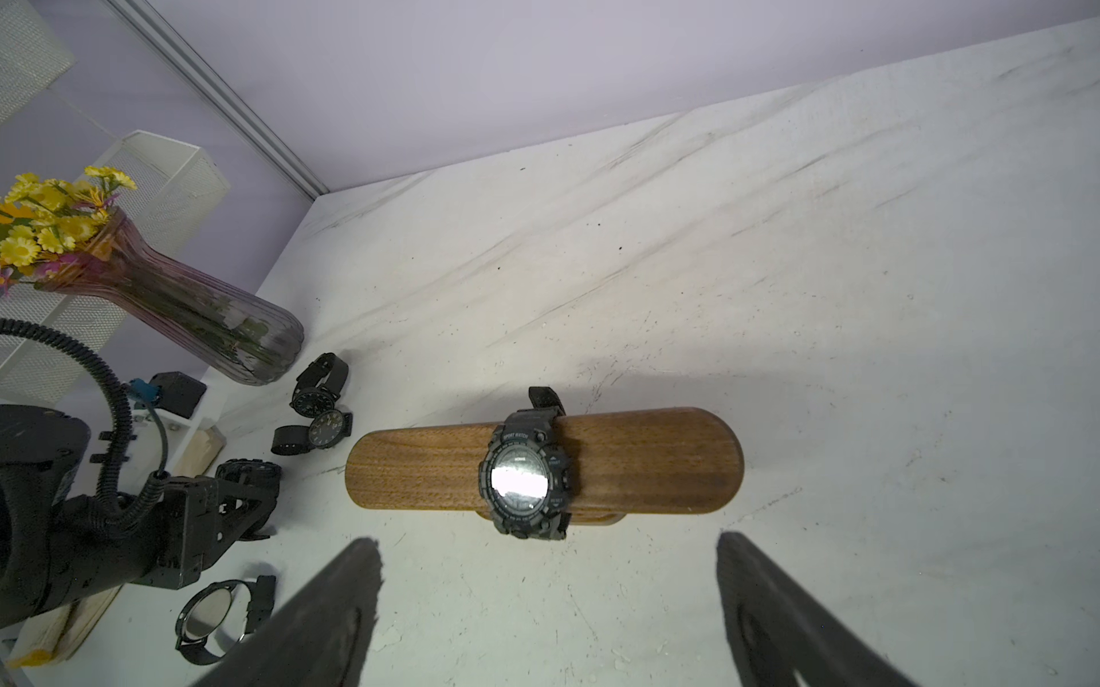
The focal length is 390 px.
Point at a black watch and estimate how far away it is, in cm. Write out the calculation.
Pixel: (295, 439)
Edges: (271, 448), (352, 421)
Size in the image = sqrt((352 - 271)**2 + (448 - 421)**2) = 85 px
Actual size ~ 8.5 cm
Depth = focal length * actual size / size in the image = 390 * 8.5 / 85 = 39.0 cm
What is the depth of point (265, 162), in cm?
71.1
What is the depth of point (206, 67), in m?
0.610
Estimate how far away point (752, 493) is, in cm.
24.6
